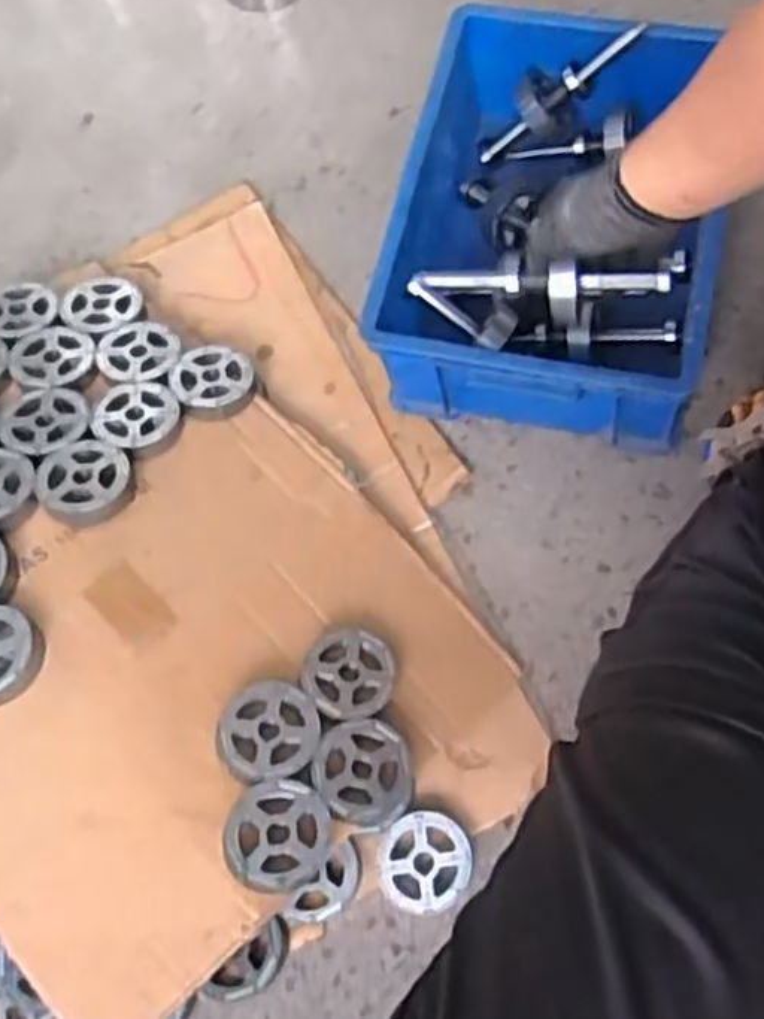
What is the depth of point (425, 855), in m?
0.792
